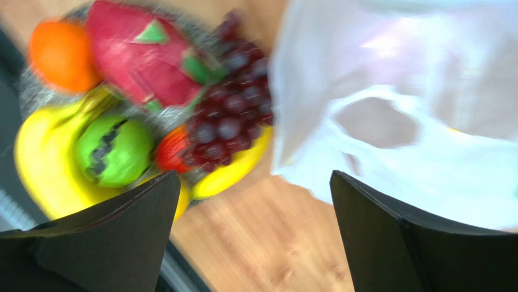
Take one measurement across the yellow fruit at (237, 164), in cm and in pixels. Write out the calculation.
True size ≈ 12.7 cm
Edges: (197, 199), (270, 138)
Apparent size = √((270 - 197)² + (199 - 138)²) = 95 px
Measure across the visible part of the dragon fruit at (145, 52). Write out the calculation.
True size ≈ 8.2 cm
Edges: (113, 86), (173, 24)
Apparent size = √((173 - 113)² + (86 - 24)²) = 86 px
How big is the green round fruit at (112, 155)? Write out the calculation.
True size ≈ 8.0 cm
Edges: (107, 187), (120, 116)
Apparent size = √((120 - 107)² + (187 - 116)²) = 72 px
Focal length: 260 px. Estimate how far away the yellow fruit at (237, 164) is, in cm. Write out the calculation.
Depth = focal length · true size / apparent size = 260 · 12.7 / 95 = 34.8 cm
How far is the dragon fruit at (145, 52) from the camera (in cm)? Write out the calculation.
Depth = focal length · true size / apparent size = 260 · 8.2 / 86 = 24.8 cm
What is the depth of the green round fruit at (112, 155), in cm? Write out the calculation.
Depth = focal length · true size / apparent size = 260 · 8.0 / 72 = 28.9 cm
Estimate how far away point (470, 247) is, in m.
0.051
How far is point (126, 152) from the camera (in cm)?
27.6
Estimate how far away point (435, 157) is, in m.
0.262
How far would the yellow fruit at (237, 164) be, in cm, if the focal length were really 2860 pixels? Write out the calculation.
Depth = focal length · true size / apparent size = 2860 · 12.7 / 95 = 382.3 cm
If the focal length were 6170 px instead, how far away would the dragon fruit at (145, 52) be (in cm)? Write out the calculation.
Depth = focal length · true size / apparent size = 6170 · 8.2 / 86 = 588.3 cm
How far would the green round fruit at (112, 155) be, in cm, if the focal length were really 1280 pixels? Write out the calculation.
Depth = focal length · true size / apparent size = 1280 · 8.0 / 72 = 142.2 cm
